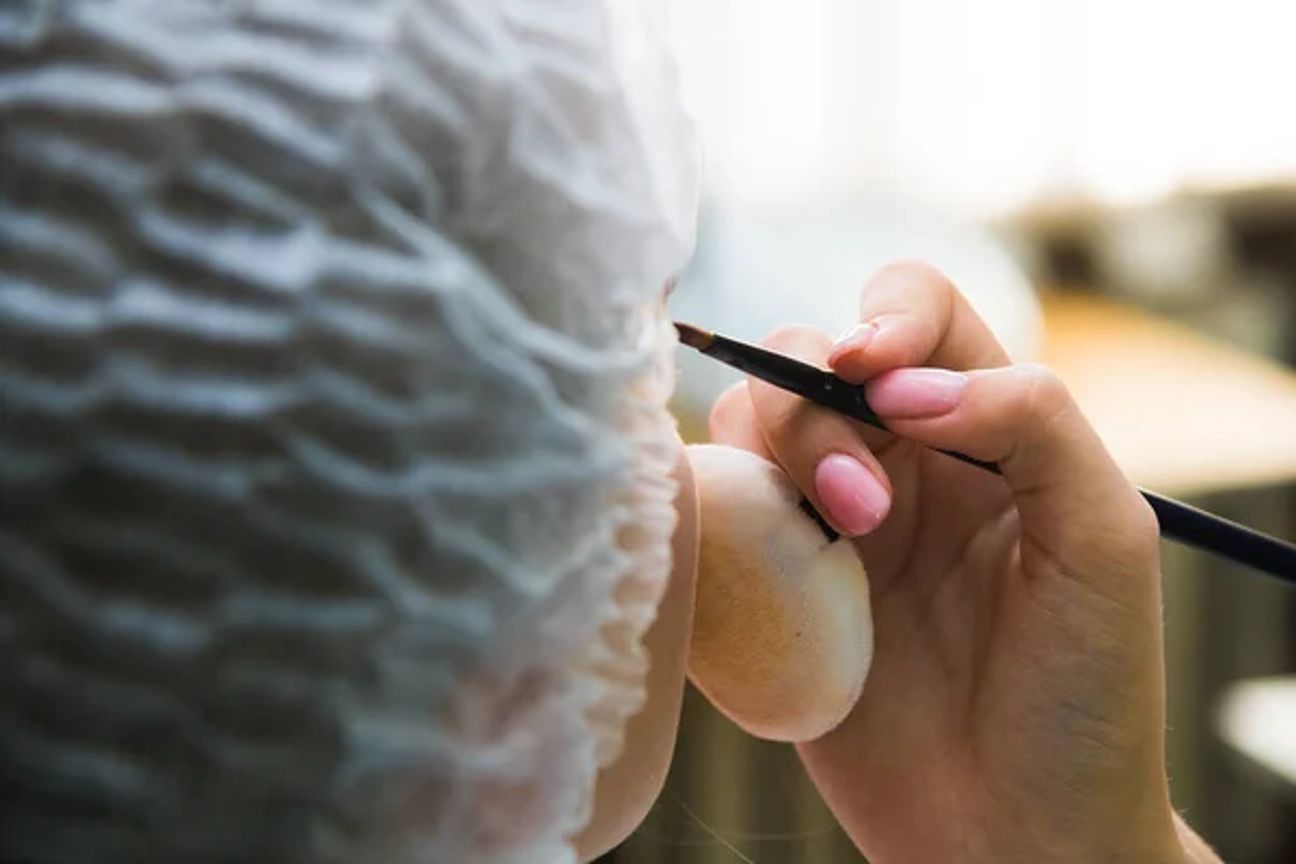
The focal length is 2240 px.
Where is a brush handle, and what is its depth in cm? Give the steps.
Location: (1163, 506)
Edges: (826, 389), (1292, 562)
Size in pixels = sqrt((1292 - 826)**2 + (562 - 389)**2) = 497 px
True size ~ 7.2 cm
Depth = focal length * true size / size in pixels = 2240 * 7.2 / 497 = 32.5 cm
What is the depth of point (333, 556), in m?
0.249
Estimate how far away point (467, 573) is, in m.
0.256
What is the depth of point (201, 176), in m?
0.242
